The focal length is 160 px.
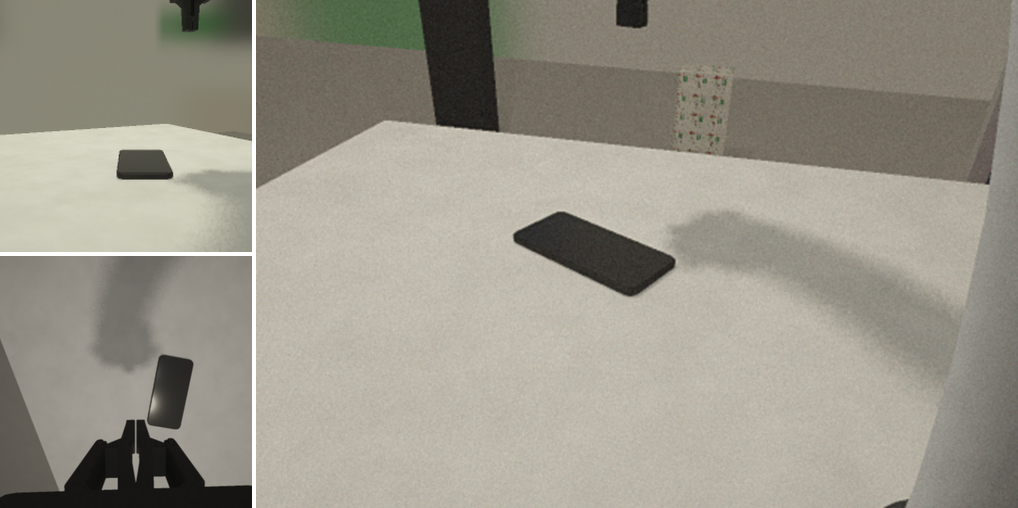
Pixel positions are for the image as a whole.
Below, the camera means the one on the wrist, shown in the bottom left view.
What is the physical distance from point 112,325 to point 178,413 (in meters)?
0.222

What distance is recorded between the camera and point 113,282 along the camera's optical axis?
1.038 feet

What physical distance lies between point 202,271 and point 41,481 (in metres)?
1.645

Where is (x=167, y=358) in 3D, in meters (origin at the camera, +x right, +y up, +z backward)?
(0.084, 0.046, -0.316)

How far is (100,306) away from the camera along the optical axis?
32.3 centimetres

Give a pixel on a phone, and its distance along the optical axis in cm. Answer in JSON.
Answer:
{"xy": [169, 392], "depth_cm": 32.2}

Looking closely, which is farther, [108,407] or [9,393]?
[9,393]

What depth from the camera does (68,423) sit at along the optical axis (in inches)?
13.93

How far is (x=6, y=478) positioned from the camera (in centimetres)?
135.2

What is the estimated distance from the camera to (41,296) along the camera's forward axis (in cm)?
33.0

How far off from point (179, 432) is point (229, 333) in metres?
0.230

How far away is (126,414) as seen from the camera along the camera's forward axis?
0.343m

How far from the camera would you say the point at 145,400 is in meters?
0.336

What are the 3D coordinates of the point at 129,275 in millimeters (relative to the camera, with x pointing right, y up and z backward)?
(7, 206, -313)

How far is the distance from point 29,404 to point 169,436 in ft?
0.987

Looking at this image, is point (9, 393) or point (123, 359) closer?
point (123, 359)

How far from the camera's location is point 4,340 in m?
0.345
